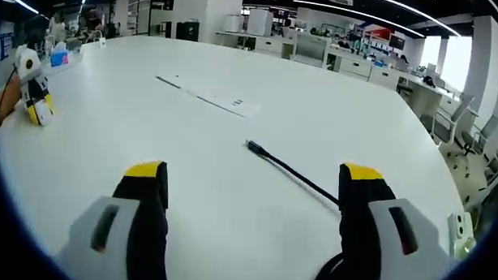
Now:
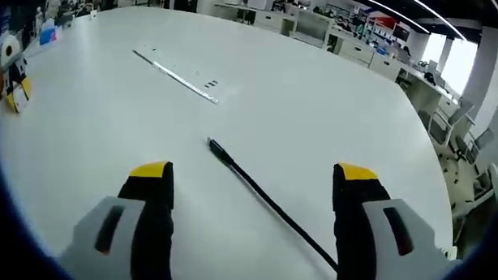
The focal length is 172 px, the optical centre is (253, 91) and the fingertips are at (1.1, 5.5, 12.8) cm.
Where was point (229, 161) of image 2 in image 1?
[265, 154]
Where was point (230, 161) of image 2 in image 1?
[267, 154]
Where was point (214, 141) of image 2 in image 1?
[252, 141]
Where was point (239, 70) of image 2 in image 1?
[256, 91]
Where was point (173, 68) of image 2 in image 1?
[197, 91]
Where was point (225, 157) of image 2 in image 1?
[261, 151]
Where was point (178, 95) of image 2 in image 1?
[207, 113]
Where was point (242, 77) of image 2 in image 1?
[260, 96]
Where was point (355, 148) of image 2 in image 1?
[365, 151]
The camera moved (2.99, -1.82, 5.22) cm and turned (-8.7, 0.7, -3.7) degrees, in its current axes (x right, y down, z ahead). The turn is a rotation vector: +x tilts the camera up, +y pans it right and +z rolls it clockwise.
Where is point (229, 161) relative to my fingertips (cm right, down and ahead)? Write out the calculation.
Same point in image 1: (265, 154)
Lens distortion: small
Corrected for the turn = (265, 154) rotated by (8.7, -0.7, 3.7) degrees = (259, 126)
Disparity in y = 126 - 161 = -35 px
Pixels from centre = 126 - 91 = 35 px
Depth = (focal length * move down - pixels from centre * move ahead) / disparity = (172 * (-1.82) - 35 * 5.22) / (-35) = (-313.04 - 182.7) / (-35) = -495.74 / (-35) = 14.2 cm
Right of the camera ~ -2.1 cm
Down from the camera ~ 6.3 cm
From the fingertips = (right, down, depth) - fingertips = (-2.1, 6.3, 14.2) - (1.1, 5.5, 12.8) = (-3.2, 0.8, 1.4) cm
Would the fingertips close on that exact spot? maybe
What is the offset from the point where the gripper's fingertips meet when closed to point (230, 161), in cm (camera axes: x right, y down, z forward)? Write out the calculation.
Same point in image 1: (267, 154)
Lens distortion: small
Corrected for the turn = (267, 154) rotated by (8.7, -0.7, 3.7) degrees = (261, 126)
Disparity in y = 126 - 161 = -35 px
Pixels from centre = 126 - 91 = 35 px
Depth = (focal length * move down - pixels from centre * move ahead) / disparity = (172 * (-1.82) - 35 * 5.22) / (-35) = (-313.04 - 182.7) / (-35) = -495.74 / (-35) = 14.2 cm
Right of the camera ~ -2.0 cm
Down from the camera ~ 6.3 cm
From the fingertips = (right, down, depth) - fingertips = (-2.0, 6.3, 14.2) - (1.1, 5.5, 12.8) = (-3.1, 0.8, 1.4) cm
Would the fingertips close on that exact spot? maybe
